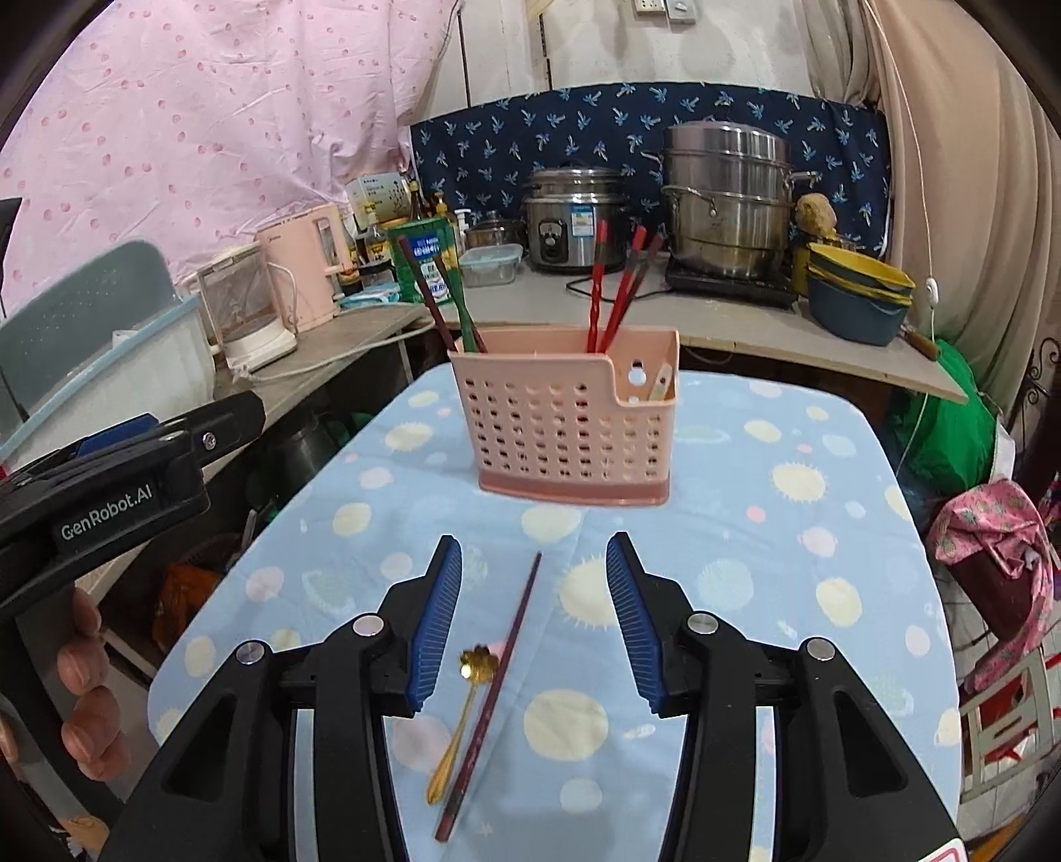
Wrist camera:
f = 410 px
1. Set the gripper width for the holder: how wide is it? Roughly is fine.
About 7 in.
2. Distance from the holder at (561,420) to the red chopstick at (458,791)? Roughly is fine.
About 11 in.
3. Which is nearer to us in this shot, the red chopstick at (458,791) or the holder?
The red chopstick.
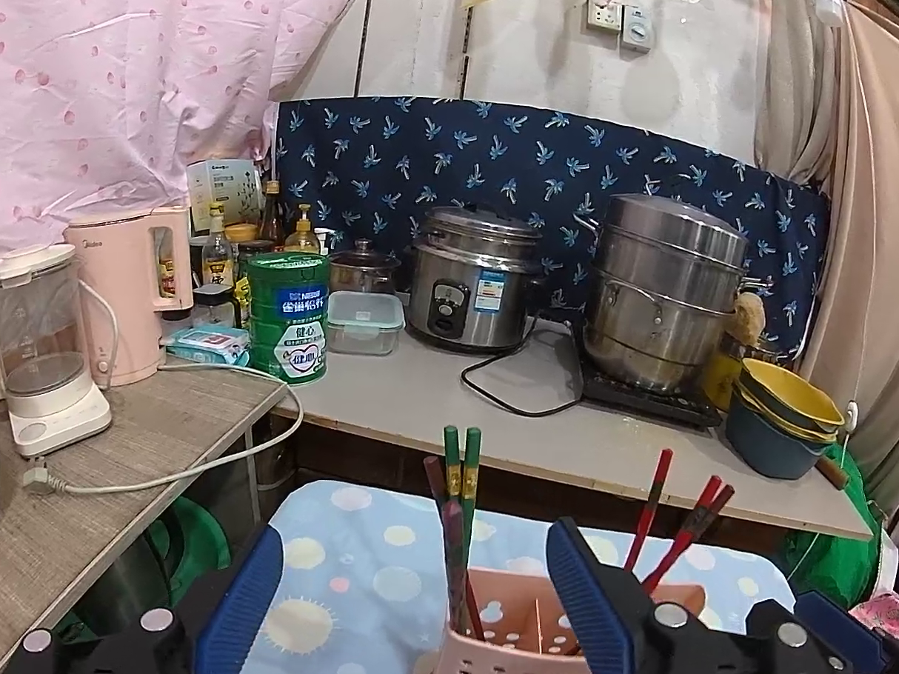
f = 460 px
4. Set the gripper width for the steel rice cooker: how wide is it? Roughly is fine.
About 9 in.
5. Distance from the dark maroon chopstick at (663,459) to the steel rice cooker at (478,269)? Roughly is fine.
About 23 in.
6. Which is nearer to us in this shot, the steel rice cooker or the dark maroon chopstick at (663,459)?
The dark maroon chopstick.
